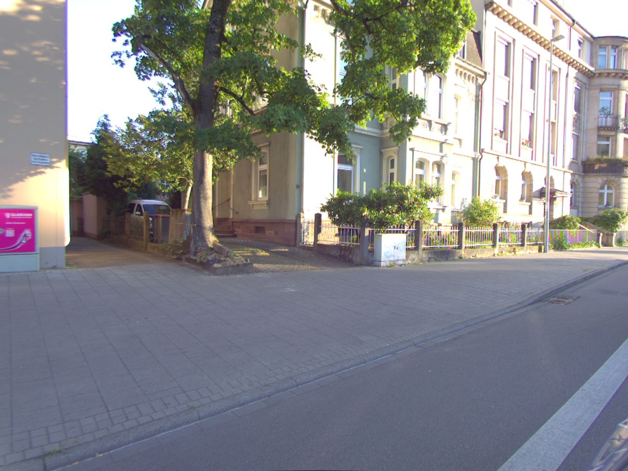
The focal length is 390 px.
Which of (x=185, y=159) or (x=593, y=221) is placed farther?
(x=593, y=221)

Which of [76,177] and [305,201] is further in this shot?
[76,177]

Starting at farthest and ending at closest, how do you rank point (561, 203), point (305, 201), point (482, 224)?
1. point (561, 203)
2. point (482, 224)
3. point (305, 201)

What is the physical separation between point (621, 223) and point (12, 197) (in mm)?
32912

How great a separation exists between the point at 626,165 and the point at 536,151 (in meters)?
11.3

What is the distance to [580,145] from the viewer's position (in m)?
31.5

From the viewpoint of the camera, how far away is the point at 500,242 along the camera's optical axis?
16400 millimetres

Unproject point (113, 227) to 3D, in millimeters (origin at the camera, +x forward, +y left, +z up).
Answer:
(18959, 9711, 362)

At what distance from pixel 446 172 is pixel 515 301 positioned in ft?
37.1

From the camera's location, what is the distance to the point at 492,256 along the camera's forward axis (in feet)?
50.4

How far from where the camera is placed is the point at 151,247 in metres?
13.6

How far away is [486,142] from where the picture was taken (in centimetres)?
2252

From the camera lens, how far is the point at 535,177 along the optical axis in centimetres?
2638

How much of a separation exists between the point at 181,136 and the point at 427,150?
11.6 meters

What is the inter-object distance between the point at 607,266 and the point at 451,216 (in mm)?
6436

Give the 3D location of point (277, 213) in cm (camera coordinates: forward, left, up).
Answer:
(1565, 147, 86)

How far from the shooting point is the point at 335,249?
12.7 meters

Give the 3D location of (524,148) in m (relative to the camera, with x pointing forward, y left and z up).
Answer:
(25.25, -13.75, 5.43)

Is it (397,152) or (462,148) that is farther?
(462,148)

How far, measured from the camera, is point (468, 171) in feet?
70.1

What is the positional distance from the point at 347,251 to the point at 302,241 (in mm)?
2585

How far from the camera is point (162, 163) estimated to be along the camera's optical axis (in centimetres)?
1439

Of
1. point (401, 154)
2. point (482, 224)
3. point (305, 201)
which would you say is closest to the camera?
point (305, 201)
